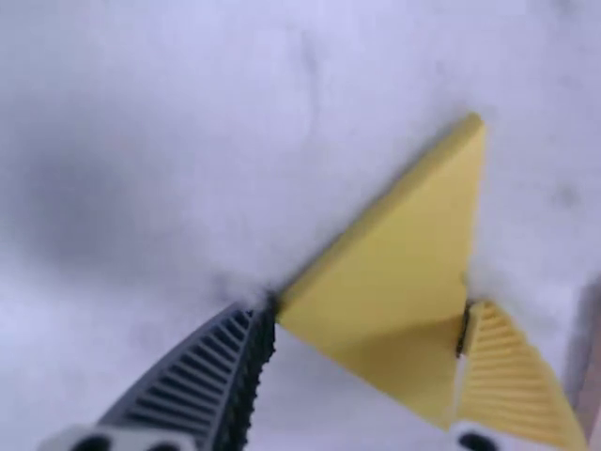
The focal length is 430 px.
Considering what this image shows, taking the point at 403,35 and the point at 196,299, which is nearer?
the point at 403,35

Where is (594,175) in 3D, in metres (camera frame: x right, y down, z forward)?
(0.072, -0.011, 0.101)

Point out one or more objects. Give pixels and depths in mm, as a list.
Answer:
- yellow triangle (394,282): 116 mm

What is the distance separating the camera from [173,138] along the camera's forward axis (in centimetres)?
10.4

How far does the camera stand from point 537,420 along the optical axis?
0.314 feet

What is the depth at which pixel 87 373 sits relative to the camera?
0.151 m

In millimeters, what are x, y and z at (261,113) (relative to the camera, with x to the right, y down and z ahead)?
(-7, -25, 99)

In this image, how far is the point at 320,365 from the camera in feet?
0.449

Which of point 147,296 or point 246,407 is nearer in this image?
point 246,407

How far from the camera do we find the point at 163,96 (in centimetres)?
9.9

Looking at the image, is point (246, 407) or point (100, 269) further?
point (100, 269)

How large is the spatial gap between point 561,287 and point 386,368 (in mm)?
54

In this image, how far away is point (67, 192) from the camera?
114 millimetres

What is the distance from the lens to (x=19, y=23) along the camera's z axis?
9.2 centimetres

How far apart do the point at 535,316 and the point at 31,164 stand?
145 mm

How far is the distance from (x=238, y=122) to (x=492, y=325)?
3.28 inches

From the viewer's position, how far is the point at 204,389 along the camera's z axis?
9.2 centimetres
